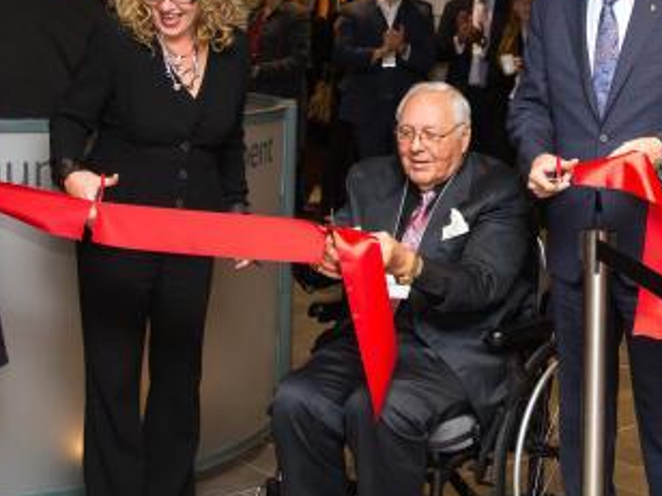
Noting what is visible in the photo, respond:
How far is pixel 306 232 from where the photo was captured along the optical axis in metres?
3.30

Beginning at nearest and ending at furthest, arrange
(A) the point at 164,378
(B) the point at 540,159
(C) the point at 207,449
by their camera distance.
(B) the point at 540,159 < (A) the point at 164,378 < (C) the point at 207,449

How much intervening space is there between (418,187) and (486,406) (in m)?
0.58

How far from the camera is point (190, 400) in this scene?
3.84m

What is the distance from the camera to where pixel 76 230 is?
3.38 meters

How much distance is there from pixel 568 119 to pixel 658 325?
0.54 metres

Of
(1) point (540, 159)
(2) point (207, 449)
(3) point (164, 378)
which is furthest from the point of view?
(2) point (207, 449)

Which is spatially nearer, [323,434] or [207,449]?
[323,434]

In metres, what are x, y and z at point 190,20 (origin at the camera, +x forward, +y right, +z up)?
(3.66, -0.35, 0.57)

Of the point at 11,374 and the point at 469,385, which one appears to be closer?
the point at 469,385

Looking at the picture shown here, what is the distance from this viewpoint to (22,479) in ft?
14.0

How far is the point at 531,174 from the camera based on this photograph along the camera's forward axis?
322 cm

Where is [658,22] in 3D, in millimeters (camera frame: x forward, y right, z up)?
(3281, 755, 522)

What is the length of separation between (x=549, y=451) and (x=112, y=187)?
4.23ft

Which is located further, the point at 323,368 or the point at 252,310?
the point at 252,310

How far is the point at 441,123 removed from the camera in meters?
3.53

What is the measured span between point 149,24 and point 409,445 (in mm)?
1217

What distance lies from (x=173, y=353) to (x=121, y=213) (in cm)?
58

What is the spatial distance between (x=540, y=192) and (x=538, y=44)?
43 centimetres

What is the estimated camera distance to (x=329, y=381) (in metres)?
3.58

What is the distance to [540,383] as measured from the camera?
3555 mm

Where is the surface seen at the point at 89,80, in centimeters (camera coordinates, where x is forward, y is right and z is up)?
(370, -59, 42)

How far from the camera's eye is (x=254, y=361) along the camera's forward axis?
4.78 meters
